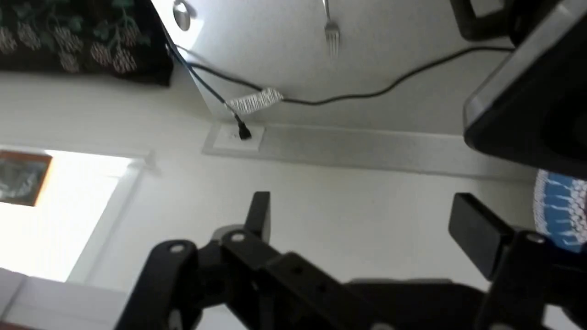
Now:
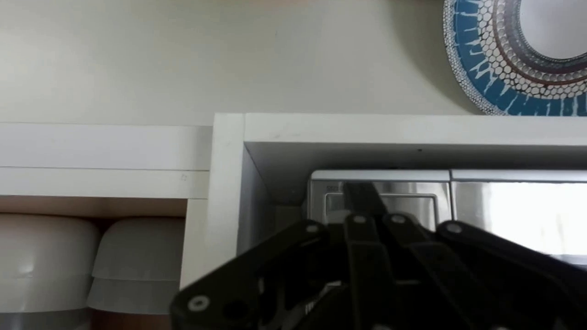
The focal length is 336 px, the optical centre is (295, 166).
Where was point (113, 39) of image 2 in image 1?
[241, 194]
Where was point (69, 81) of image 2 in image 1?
[202, 224]
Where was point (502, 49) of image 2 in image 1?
out of view
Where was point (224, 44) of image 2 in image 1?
[328, 206]
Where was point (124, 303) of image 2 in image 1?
out of view
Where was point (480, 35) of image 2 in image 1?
[575, 228]
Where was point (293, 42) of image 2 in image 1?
[388, 210]
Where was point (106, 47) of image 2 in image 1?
[234, 200]
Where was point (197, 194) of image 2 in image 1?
out of view
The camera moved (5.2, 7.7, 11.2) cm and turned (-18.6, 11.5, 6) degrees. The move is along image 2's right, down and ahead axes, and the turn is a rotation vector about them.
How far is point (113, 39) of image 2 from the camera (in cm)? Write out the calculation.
Match in image 1: (241, 194)
Lens distortion: small
With the camera's turn undone = (241, 194) rotated by (18.6, -11.5, -6) degrees = (163, 91)
Disparity in y = 91 − 39 = 52 px
Pixels from centre = 91 − 166 = -75 px
Depth = (focal length × move down − pixels from centre × move ahead) / disparity = (336 × 7.7 − (-75) × 11.2) / 52 = (2587.2 − (-840)) / 52 = 3427.2 / 52 = 65.9 cm
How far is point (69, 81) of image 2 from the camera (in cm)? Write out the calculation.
Match in image 1: (202, 224)
Lens distortion: small
With the camera's turn undone = (202, 224) rotated by (18.6, -11.5, -6) degrees = (126, 128)
Disparity in x = 126 − 69 = 57 px
Pixels from centre = 126 − 295 = -169 px
Depth = (focal length × move right − pixels from centre × move ahead) / disparity = (336 × 5.2 − (-169) × 11.2) / 57 = (1747.2 − (-1892.8)) / 57 = 3640 / 57 = 63.9 cm
